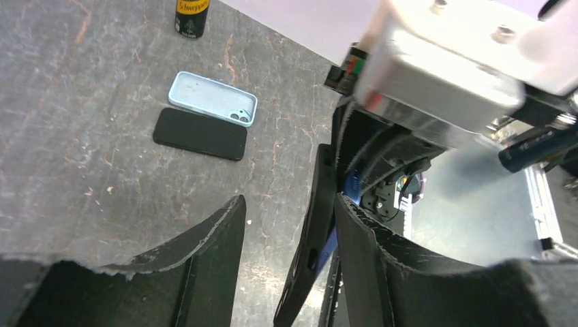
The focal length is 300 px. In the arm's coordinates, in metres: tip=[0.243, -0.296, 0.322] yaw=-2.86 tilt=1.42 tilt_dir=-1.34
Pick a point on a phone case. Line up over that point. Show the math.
Phone case: pixel (199, 95)
Where the gripper would land: (216, 286)
Error right in the picture ≈ -0.072 m
Error up in the picture ≈ 0.321 m
Picture right, in the arm's axes = (cos(yaw), sin(yaw)) = (cos(-2.86), sin(-2.86)) = (-0.961, -0.278)
Picture up, in the arm's axes = (-sin(yaw), cos(yaw)) = (0.278, -0.961)
Move = error right * picture right + error up * picture up = -0.072 * (-0.961, -0.278) + 0.321 * (0.278, -0.961) = (0.158, -0.288) m
New position = tip + move = (0.243, -0.296) + (0.158, -0.288) = (0.401, -0.584) m
Distance to move = sqrt(0.158^2 + (-0.288)^2) = 0.328 m
Lined up to begin with (within 0.02 m)? 0.328 >= 0.02, so no
